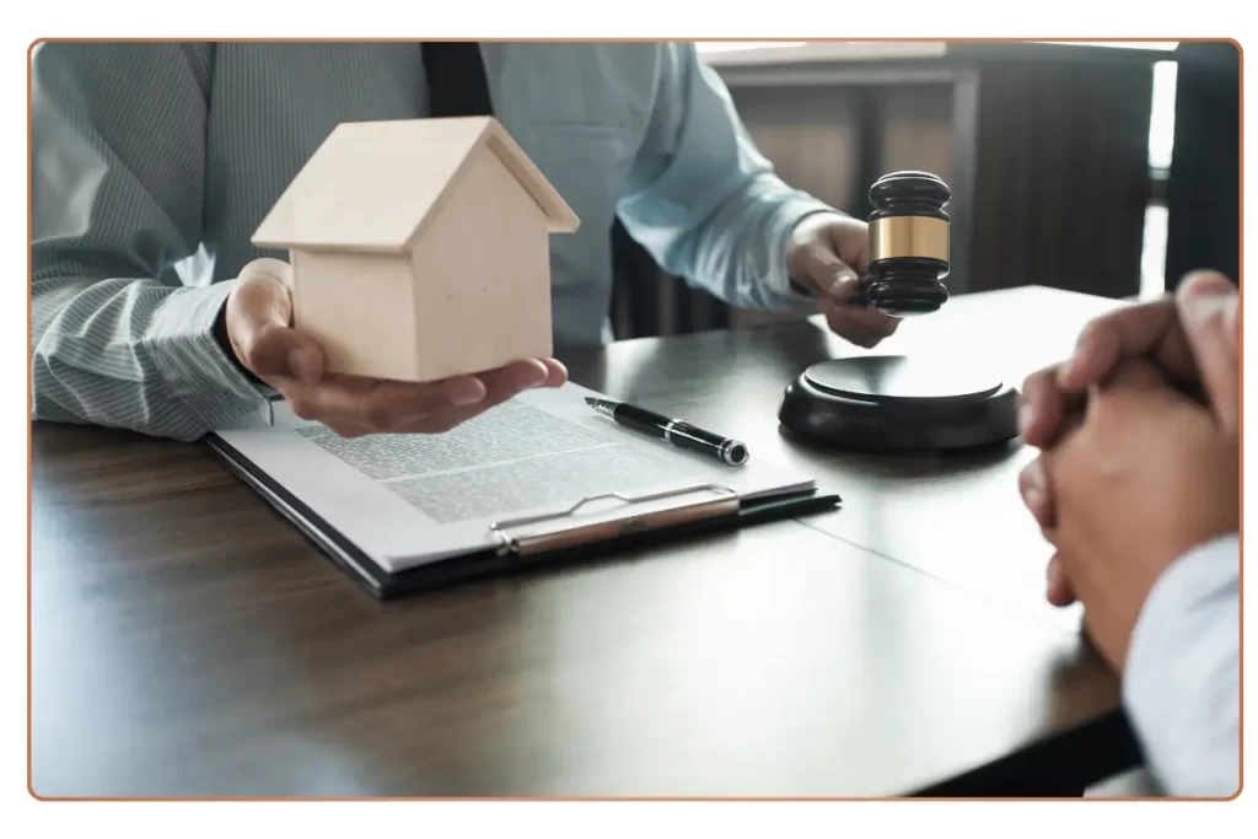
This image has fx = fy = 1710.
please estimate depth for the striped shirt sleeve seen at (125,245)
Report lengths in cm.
The distance from the camera to the striped shirt sleeve seen at (125,245) is 103.8 centimetres.

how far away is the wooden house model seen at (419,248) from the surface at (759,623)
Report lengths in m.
The 3D distance between the surface at (759,623) and the wooden house model seen at (419,248) comes to 0.225 metres.

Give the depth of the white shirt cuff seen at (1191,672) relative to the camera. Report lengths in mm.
The distance between the lens and the white shirt cuff seen at (1191,672) is 693 millimetres.

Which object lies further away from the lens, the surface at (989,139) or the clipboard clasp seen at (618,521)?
Comparing the surface at (989,139) with the clipboard clasp seen at (618,521), the object at greater depth is the surface at (989,139).

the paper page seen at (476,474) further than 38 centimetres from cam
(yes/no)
yes

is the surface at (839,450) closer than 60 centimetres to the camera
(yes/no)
no

